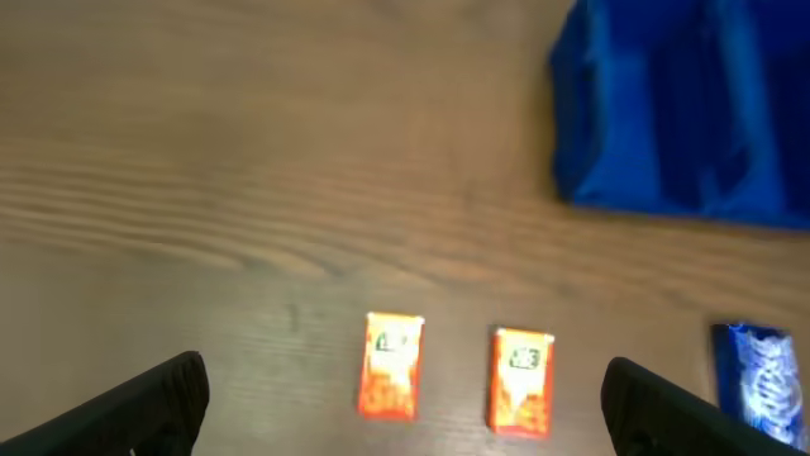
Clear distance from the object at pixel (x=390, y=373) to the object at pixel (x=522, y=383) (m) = 0.046
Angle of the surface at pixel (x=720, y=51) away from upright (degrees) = 3
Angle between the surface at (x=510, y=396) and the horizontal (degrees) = 4
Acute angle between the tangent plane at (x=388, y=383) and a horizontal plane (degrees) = 4
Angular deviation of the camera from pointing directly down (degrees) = 18
